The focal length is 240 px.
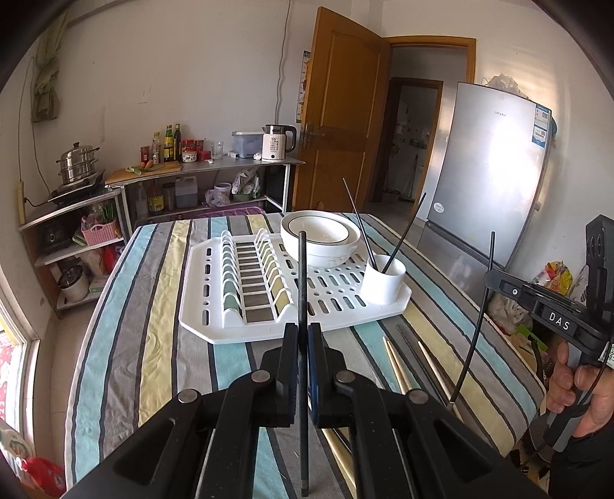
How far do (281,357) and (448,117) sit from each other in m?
3.129

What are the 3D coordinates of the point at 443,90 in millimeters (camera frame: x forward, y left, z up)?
(1843, -1667, 2141)

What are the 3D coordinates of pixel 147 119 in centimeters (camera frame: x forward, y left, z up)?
(105.4, 102.5, 97.6)

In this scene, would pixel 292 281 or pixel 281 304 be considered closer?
pixel 281 304

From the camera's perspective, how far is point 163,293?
0.356 meters

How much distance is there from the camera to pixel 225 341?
0.284 m

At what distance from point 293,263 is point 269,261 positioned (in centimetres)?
4.9

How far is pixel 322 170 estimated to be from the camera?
1653mm

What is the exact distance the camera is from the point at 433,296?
438mm

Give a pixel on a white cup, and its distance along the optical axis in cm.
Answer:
(384, 284), 36.3 cm

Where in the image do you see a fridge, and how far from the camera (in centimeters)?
(487, 173), 72.6 centimeters

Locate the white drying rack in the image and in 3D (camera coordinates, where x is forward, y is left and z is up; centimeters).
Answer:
[215,326], at (30.4, 12.2, -8.0)

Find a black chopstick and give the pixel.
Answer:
(302, 276)

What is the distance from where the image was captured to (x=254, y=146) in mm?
1406

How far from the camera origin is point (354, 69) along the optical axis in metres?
1.255

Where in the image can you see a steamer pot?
[77,163]

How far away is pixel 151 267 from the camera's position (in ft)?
1.337

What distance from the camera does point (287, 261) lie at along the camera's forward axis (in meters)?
0.476

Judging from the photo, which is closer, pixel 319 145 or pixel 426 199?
pixel 319 145

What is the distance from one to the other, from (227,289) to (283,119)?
1.732 m

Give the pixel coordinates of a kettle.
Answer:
[276,142]

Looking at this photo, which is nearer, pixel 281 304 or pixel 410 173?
pixel 281 304

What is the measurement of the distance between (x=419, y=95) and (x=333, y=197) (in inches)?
92.87
